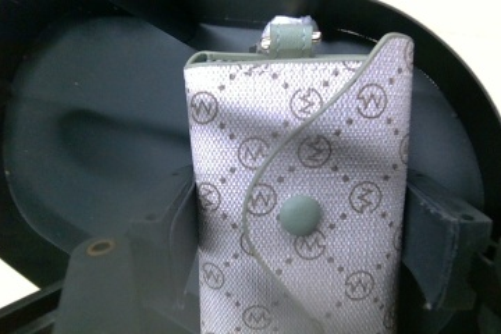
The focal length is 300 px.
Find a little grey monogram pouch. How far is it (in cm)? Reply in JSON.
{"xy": [299, 188], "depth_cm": 7.7}
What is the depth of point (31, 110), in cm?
20.2
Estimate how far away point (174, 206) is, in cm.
7.4
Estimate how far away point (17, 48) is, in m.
0.198
